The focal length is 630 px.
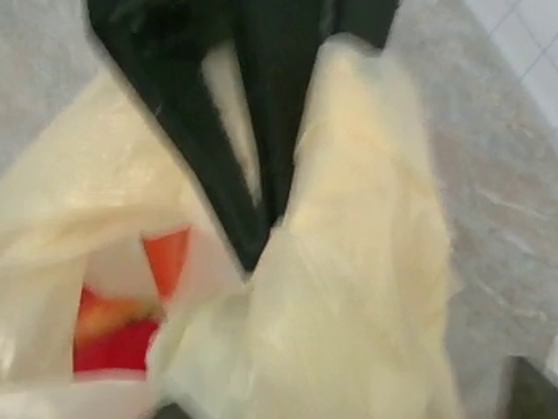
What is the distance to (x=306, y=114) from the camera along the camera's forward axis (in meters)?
0.111

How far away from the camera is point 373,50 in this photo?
0.398ft

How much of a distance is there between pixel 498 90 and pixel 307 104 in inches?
23.99

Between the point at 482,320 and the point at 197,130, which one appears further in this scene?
the point at 482,320

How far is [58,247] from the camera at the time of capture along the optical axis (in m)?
0.175

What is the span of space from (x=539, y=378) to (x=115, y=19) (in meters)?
0.106

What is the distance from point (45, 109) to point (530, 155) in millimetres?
450

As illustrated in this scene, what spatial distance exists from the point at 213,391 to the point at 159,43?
7.8 cm

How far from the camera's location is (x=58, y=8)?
0.527 meters

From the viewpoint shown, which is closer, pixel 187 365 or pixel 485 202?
pixel 187 365

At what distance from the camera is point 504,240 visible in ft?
1.769

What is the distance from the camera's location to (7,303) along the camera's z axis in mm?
176

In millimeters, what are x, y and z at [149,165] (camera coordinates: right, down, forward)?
(-34, -12, 171)

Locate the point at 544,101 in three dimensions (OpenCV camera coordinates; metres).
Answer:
(0.308, -0.125, 0.690)

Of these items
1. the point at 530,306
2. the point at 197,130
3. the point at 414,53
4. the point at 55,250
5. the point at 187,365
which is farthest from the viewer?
the point at 414,53

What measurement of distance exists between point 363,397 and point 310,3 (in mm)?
70

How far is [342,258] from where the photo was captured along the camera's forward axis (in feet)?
0.304

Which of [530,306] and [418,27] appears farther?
[418,27]

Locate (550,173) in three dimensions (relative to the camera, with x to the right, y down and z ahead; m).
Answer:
(0.277, -0.036, 0.610)

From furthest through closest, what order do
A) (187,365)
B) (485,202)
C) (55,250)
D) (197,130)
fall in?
1. (485,202)
2. (55,250)
3. (197,130)
4. (187,365)

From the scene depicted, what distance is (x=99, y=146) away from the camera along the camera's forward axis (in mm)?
175

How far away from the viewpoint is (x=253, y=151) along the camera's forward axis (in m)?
0.118
